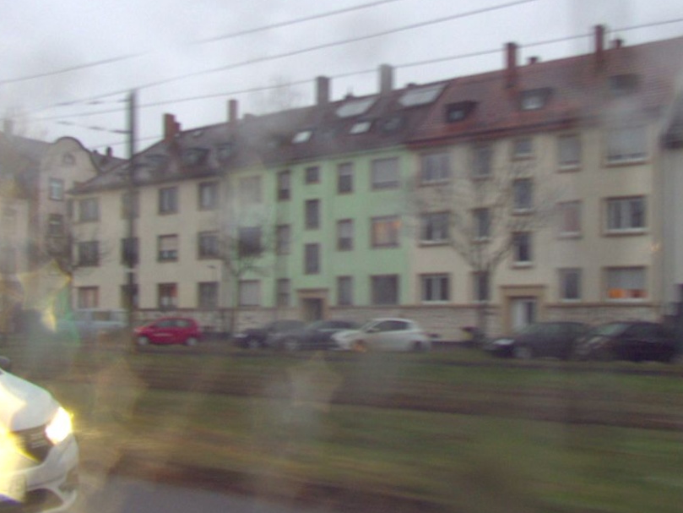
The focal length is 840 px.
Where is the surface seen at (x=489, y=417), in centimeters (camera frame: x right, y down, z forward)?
(175, 184, 987)

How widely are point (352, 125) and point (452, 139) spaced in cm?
852

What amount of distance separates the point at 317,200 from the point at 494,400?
37139 mm

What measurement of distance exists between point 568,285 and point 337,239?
1379 centimetres

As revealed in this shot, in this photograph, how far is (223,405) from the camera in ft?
35.3

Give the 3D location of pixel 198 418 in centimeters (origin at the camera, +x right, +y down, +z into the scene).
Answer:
(-160, 177, 937)

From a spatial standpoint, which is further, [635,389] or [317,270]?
[317,270]

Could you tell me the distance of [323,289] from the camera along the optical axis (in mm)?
47975

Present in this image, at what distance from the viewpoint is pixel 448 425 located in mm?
8840

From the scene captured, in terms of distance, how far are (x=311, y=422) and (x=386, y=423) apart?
33.1 inches

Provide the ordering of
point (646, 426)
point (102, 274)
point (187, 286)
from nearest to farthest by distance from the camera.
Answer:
point (646, 426) < point (187, 286) < point (102, 274)

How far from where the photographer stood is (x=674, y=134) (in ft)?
121

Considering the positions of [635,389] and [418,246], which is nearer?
[635,389]

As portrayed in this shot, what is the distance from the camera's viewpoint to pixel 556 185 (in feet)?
132

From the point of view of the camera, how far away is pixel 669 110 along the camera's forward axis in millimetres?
38049

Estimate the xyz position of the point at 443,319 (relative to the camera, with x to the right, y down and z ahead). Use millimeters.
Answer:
(5253, 3185, 43346)

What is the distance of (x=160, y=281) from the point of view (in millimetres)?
56291

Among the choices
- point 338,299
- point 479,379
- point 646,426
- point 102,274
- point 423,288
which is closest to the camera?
point 646,426

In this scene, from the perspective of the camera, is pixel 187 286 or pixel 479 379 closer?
pixel 479 379

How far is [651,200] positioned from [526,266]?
6456 millimetres

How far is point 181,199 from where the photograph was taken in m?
55.6

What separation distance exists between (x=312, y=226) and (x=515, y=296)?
43.1 feet

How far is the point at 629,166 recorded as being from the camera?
38199 mm
